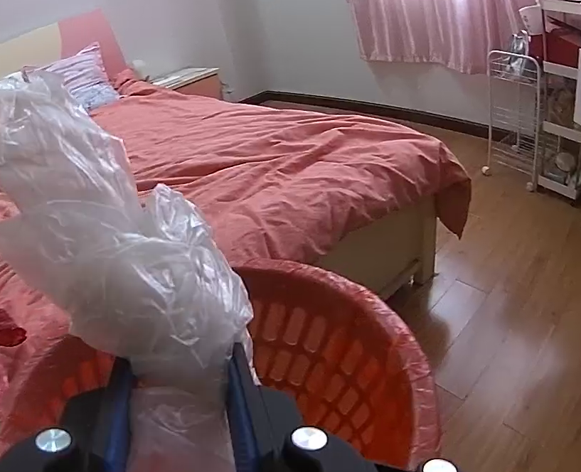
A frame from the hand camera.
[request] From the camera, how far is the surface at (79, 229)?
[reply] approximately 0.10 m
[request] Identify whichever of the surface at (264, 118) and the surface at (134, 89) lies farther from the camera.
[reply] the surface at (134, 89)
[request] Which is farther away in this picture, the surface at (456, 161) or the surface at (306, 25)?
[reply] the surface at (306, 25)
